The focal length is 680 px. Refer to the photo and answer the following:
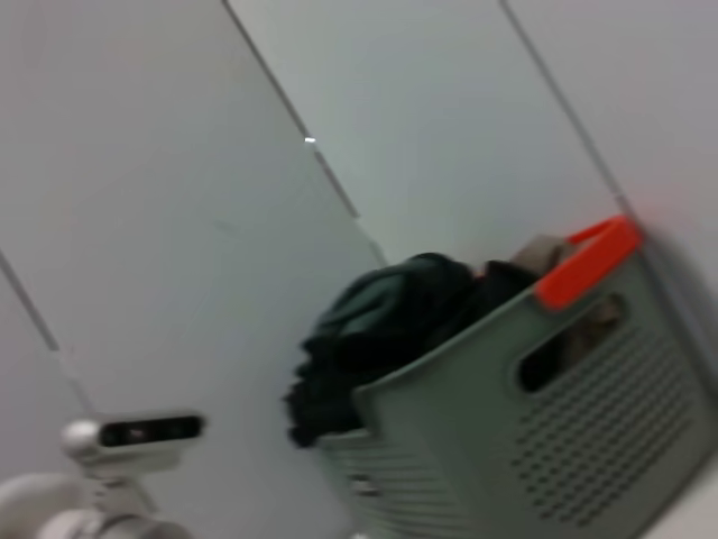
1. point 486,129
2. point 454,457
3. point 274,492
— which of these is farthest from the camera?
point 274,492

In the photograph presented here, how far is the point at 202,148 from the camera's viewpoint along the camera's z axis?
84.4 centimetres

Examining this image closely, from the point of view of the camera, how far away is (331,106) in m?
0.839

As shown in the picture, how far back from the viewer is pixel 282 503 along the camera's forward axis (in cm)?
79.1

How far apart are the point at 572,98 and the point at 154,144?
19.61 inches

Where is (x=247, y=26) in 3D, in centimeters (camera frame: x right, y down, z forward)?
(-15.6, -32.1, 89.6)

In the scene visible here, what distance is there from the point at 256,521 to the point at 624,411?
0.453 m

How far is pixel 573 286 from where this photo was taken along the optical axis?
49.2 centimetres

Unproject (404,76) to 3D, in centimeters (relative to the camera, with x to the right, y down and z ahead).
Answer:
(4.0, -20.4, 71.5)

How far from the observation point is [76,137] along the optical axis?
0.797 meters

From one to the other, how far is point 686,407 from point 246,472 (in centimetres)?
47.6

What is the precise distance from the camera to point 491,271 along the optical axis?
1.725 feet

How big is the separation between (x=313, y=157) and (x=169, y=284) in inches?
9.75

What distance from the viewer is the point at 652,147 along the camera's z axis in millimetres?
533

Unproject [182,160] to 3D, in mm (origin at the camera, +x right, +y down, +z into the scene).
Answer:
(-225, -136, 832)

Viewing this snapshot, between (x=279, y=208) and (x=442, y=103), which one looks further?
(x=279, y=208)

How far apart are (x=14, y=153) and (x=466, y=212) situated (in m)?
0.509

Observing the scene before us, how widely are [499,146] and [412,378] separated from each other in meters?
0.295

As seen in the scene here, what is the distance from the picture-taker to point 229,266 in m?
0.822

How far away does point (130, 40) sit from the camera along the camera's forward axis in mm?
849

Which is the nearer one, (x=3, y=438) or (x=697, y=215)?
(x=697, y=215)

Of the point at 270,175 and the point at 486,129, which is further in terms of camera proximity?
the point at 270,175

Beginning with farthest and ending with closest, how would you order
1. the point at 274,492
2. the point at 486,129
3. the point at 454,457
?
1. the point at 274,492
2. the point at 486,129
3. the point at 454,457
